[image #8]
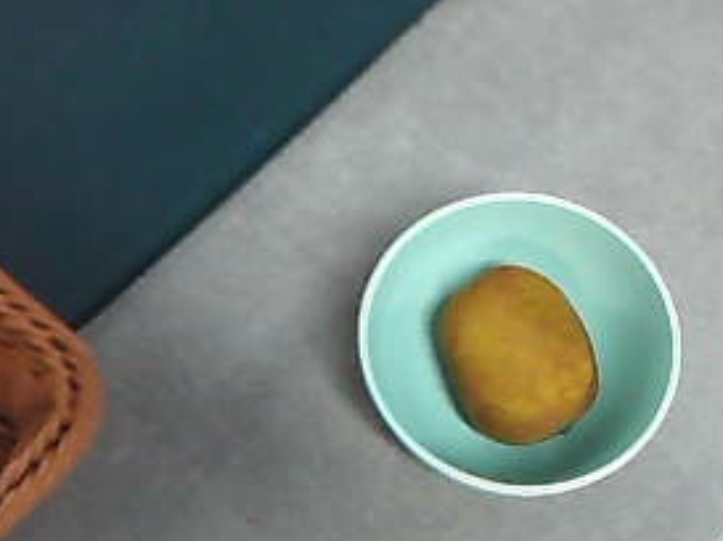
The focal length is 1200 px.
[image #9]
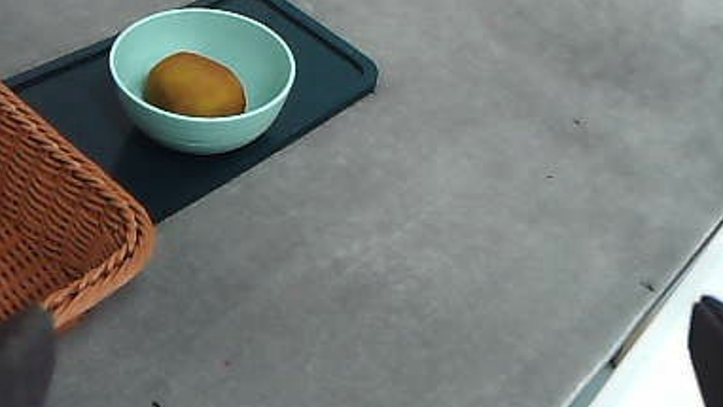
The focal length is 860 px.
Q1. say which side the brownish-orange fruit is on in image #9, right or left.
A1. Left.

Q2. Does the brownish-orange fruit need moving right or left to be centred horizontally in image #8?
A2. Left.

